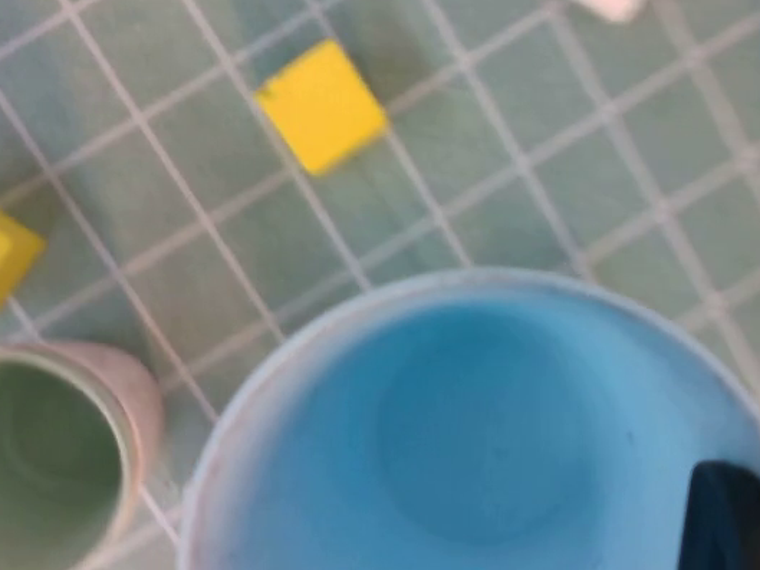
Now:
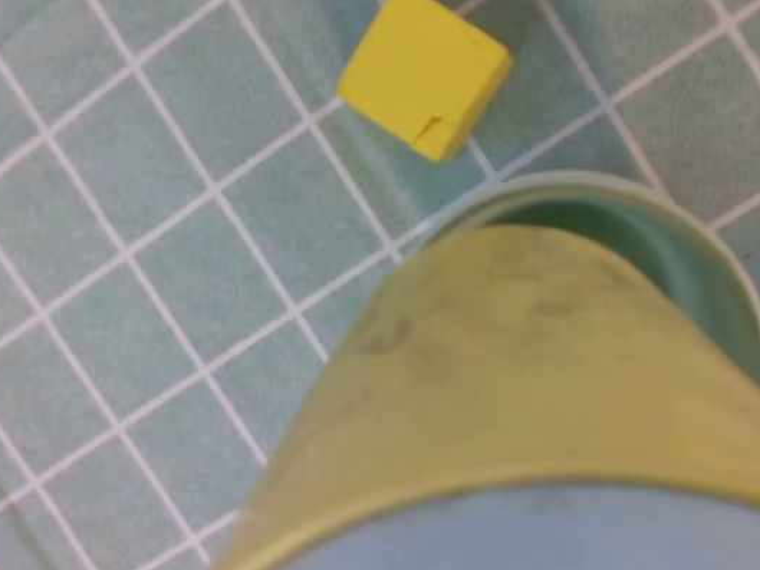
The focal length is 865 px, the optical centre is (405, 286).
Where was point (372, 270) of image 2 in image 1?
out of view
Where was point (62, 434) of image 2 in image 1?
out of view
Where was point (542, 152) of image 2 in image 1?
[69, 309]
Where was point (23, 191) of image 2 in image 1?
out of view
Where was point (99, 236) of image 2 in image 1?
out of view
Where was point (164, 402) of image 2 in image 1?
out of view
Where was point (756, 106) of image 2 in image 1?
[226, 280]
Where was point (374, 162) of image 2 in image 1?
out of view
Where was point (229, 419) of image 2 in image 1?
out of view
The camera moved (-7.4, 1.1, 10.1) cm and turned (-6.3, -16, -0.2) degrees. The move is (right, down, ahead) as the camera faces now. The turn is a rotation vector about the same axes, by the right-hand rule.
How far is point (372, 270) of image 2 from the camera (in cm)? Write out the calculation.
Match in image 1: out of view, so can't triangulate
Depth by eye ≈ 28.3 cm
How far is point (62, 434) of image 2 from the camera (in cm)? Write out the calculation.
Match in image 1: out of view, so can't triangulate
Depth by eye ≈ 31.5 cm
